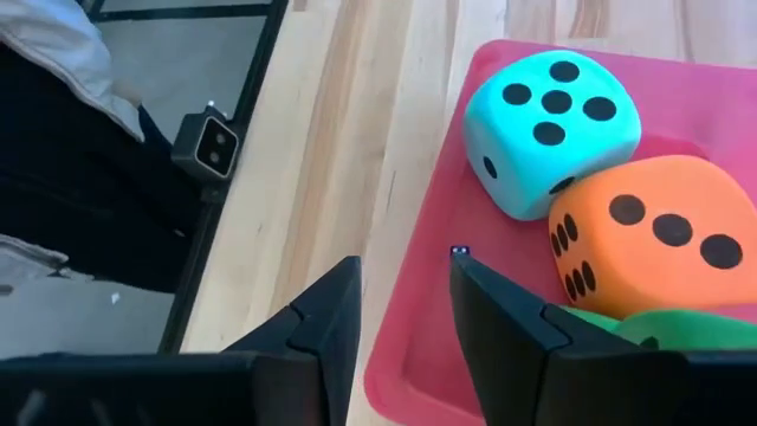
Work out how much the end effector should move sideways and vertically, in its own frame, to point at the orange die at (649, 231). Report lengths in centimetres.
right 12.6 cm, then down 2.1 cm
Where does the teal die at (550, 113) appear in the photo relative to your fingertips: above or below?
above
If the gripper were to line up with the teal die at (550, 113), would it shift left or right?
right
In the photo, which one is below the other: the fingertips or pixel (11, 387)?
pixel (11, 387)
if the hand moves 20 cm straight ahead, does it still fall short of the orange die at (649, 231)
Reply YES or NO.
NO
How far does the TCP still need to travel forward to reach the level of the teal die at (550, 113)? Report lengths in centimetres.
around 13.2 cm
